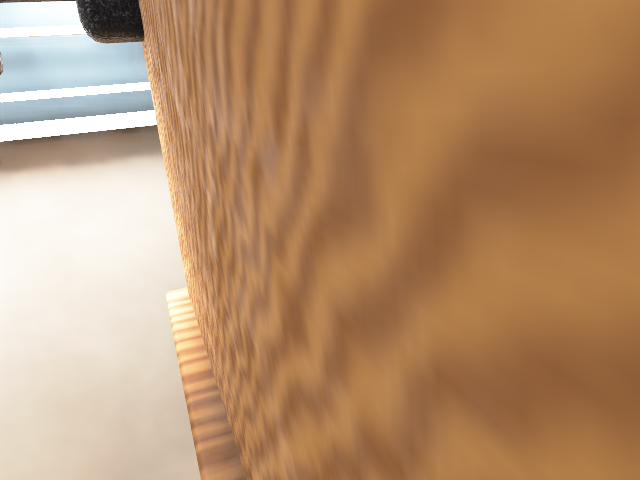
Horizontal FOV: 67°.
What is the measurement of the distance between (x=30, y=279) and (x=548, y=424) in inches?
55.36

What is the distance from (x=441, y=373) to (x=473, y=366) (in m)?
0.01

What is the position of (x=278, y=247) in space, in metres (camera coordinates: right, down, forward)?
(-0.017, 0.003, 0.199)

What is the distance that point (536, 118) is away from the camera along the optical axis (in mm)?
60

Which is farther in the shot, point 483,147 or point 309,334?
point 309,334

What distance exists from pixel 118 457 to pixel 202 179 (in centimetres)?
136.1

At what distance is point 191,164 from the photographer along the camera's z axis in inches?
18.68

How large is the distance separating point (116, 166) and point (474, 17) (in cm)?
130.4

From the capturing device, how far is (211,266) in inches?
18.87

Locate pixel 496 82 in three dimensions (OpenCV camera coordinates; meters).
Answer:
(0.024, -0.021, 0.065)

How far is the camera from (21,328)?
4.136ft

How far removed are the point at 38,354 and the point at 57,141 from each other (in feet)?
1.88

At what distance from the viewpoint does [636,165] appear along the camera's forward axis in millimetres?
49

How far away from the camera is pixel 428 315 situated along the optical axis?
0.09m

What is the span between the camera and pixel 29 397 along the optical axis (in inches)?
51.74

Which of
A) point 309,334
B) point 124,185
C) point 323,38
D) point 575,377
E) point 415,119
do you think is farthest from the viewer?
point 124,185

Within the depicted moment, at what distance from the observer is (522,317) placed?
6.9cm

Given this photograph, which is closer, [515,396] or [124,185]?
[515,396]

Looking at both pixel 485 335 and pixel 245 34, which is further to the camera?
pixel 245 34

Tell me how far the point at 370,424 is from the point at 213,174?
244 mm

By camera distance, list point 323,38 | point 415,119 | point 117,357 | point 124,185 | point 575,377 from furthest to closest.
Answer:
point 117,357 → point 124,185 → point 323,38 → point 415,119 → point 575,377

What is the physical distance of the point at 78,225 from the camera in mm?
1245

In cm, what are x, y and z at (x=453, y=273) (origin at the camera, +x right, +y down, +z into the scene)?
(2.3, 0.6, 8.3)
